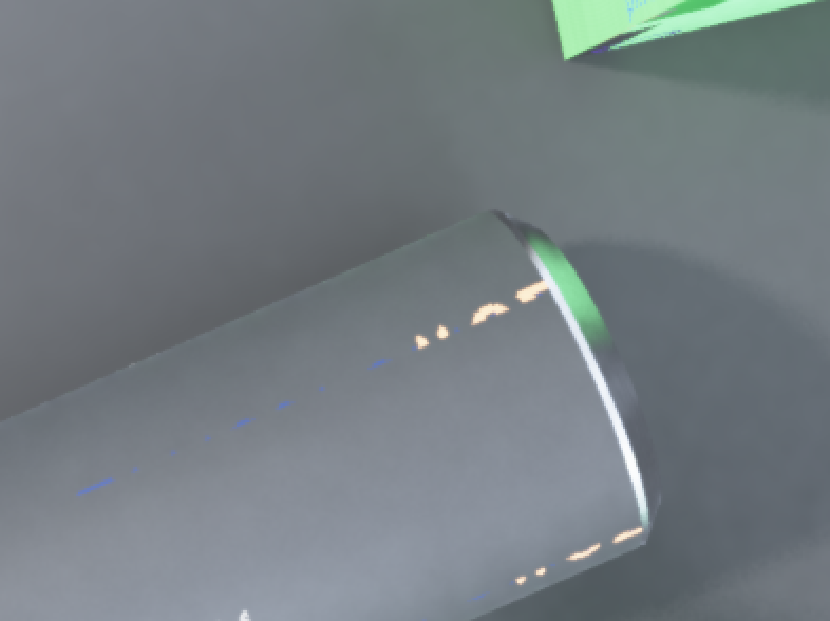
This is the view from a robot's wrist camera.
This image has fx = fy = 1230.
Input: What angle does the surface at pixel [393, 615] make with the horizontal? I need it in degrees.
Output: 36
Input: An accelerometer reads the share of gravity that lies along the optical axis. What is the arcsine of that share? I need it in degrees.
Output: 81
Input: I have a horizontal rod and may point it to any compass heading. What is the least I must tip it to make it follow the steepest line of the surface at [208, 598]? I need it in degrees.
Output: 5
